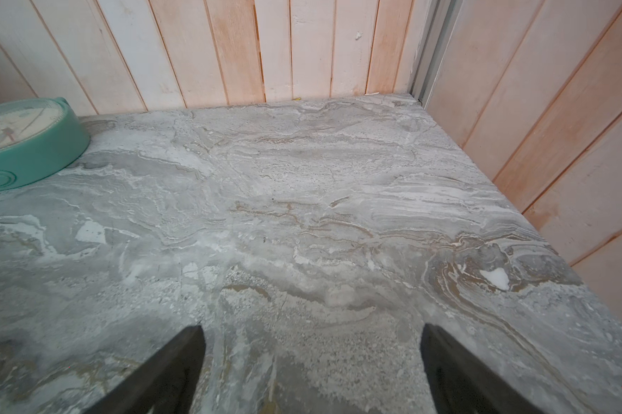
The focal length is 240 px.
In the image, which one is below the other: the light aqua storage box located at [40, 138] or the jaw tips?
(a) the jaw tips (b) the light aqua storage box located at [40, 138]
a
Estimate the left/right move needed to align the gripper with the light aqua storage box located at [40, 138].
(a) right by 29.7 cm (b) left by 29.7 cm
b
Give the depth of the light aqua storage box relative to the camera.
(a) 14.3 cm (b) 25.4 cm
b
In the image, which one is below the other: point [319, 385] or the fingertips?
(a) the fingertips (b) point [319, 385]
b
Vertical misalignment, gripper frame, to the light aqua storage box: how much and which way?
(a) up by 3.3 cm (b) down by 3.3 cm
a
